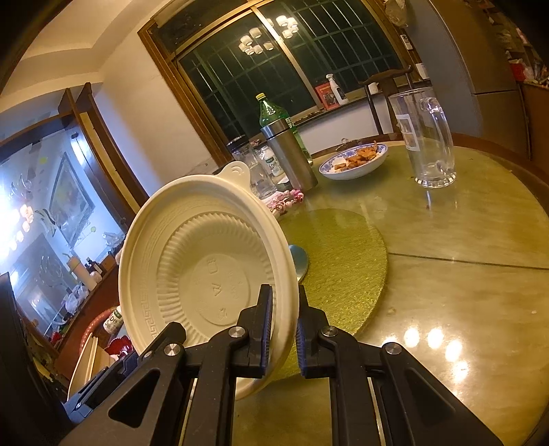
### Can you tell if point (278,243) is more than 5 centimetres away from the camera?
Yes

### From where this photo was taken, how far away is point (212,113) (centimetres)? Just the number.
156.9

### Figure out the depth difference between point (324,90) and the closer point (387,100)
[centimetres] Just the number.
29.3

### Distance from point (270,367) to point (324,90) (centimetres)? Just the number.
168.2

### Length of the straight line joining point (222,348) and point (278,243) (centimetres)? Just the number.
5.2

